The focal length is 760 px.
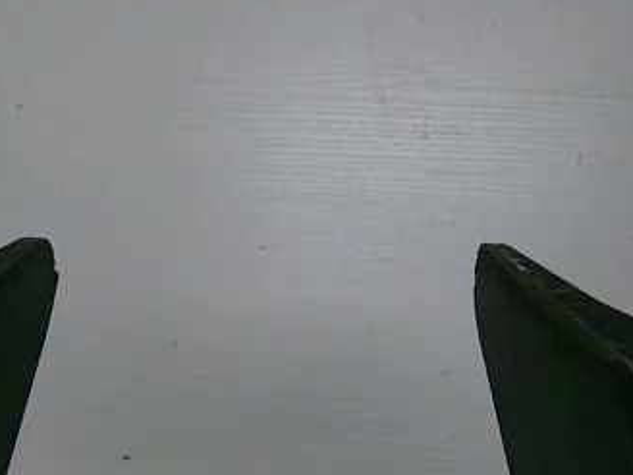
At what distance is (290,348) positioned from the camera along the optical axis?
0.437 metres

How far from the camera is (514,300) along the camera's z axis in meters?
0.124

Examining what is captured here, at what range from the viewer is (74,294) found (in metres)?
0.444

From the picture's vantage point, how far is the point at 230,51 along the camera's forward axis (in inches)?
18.15

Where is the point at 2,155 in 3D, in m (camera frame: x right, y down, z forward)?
(-0.193, -0.050, 0.456)

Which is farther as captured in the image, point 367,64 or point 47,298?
point 367,64

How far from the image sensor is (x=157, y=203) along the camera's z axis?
45.0cm

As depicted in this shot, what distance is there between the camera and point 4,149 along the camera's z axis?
45.7 cm

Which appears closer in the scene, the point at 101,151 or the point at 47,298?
the point at 47,298

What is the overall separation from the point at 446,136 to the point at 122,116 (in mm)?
197

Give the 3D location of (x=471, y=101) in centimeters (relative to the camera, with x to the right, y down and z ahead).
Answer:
(9.3, -8.2, 45.3)

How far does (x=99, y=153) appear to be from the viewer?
455 millimetres

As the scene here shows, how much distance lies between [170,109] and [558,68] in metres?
0.236

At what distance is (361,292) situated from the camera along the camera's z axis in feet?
1.443

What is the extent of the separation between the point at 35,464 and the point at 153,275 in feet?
0.407

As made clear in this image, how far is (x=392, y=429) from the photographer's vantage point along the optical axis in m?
0.430

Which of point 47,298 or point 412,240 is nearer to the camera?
point 47,298

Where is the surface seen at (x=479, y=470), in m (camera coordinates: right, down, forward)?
(0.088, 0.126, 0.427)

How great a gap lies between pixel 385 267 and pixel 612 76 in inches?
7.04

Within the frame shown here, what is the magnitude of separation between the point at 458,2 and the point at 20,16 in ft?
0.912

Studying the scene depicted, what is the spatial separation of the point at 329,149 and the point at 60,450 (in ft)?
0.758
